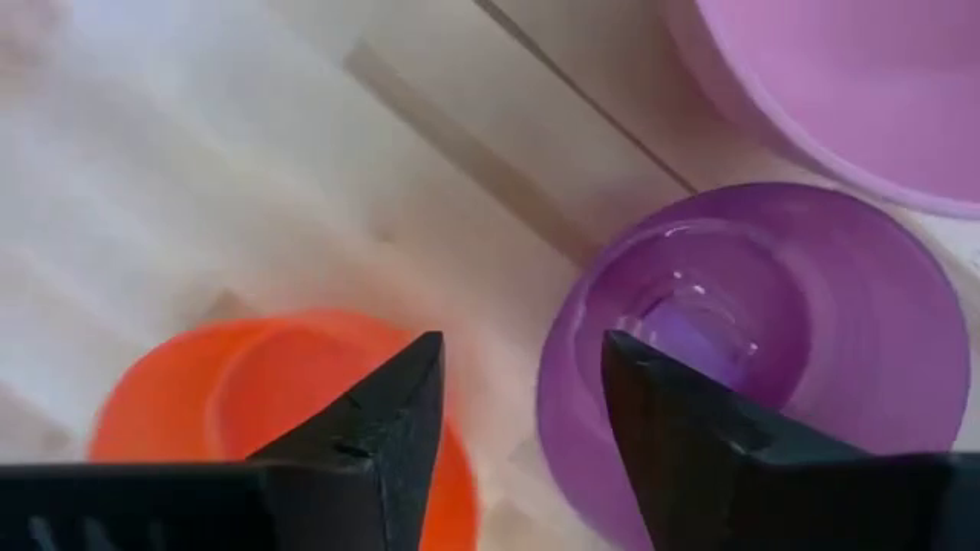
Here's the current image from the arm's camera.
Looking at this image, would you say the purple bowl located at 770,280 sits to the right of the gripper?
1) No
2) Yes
2) Yes
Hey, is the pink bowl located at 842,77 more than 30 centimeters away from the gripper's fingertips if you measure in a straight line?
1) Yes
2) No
2) No
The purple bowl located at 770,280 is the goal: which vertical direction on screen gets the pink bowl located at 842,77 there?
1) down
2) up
1) down
